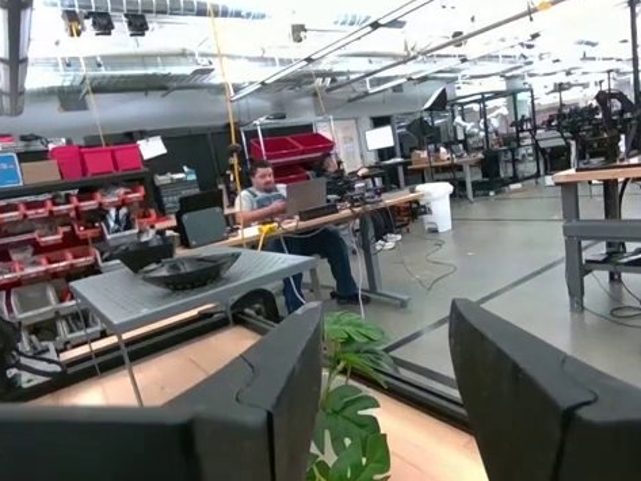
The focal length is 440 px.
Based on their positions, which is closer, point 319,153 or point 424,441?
point 424,441

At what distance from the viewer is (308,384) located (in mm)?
83

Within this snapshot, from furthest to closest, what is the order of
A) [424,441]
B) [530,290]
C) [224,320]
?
[530,290], [224,320], [424,441]

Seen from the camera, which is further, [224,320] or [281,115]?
[281,115]

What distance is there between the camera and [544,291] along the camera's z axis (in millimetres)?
2782

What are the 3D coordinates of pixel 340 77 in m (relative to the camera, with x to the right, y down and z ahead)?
(0.233, -1.814, 4.916)

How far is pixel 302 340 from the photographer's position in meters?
0.081

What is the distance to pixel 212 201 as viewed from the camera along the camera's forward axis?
225.9 centimetres

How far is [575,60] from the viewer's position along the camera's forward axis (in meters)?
4.704

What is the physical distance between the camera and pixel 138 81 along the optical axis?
443.8 cm

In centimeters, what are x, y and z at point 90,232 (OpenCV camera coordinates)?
(-106.2, -3.7, 207.7)

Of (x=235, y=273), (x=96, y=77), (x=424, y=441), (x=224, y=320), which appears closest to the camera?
(x=424, y=441)

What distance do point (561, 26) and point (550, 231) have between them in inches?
87.62

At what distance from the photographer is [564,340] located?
2.146m

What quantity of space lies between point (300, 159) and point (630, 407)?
11.900 feet

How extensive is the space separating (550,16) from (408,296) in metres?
3.540

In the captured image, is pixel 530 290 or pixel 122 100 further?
pixel 122 100

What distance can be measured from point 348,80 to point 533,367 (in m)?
5.171

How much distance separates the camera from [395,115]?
477.7cm

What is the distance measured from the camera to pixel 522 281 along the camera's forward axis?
9.962 feet

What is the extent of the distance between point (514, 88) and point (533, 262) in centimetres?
250.1

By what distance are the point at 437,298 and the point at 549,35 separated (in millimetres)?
3537

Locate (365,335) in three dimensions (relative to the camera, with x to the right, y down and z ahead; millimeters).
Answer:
(37, 77, 356)
